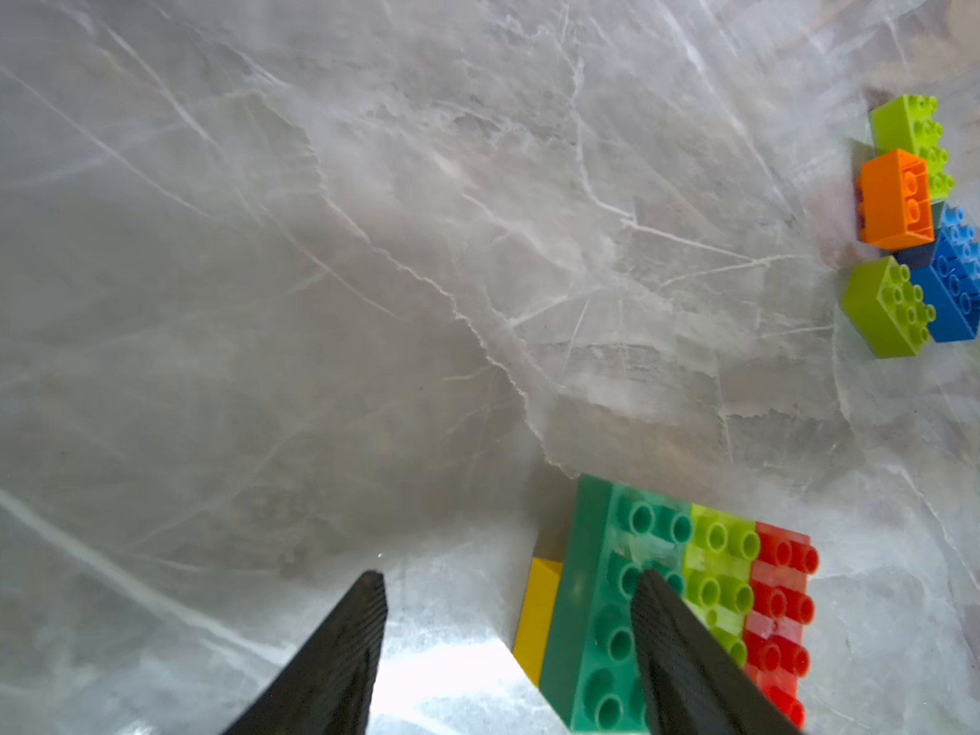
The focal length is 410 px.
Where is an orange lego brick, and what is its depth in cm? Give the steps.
Position in the image: (893, 182)
Edges: (858, 204), (929, 197)
Size in pixels = √((929 - 858)² + (204 - 197)²) = 71 px
Physical size ≈ 4.2 cm
Distance from the camera = focal length × physical size / size in pixels = 410 × 4.2 / 71 = 24.3 cm
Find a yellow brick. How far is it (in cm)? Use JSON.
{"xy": [546, 570], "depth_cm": 14.1}
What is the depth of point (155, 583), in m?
0.108
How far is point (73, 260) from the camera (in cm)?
10.7
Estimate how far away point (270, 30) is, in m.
0.130
